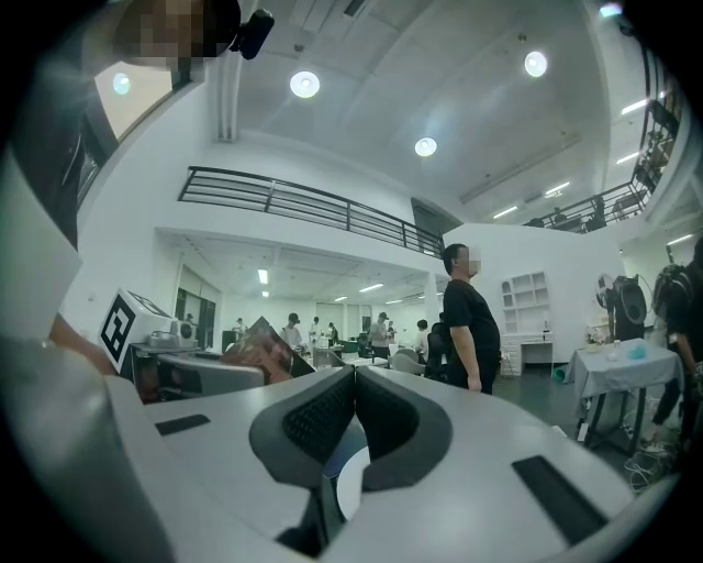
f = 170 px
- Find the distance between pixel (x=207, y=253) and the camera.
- 339.0 cm or so.
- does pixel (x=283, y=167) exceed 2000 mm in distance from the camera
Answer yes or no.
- Yes.
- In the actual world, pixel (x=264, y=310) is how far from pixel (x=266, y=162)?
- Approximately 601.9 cm.
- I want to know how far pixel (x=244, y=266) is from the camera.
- I'd say 412.9 cm.
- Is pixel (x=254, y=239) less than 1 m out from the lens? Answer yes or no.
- No.
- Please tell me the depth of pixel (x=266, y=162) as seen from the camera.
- Pixel (x=266, y=162) sits about 318.0 cm away.
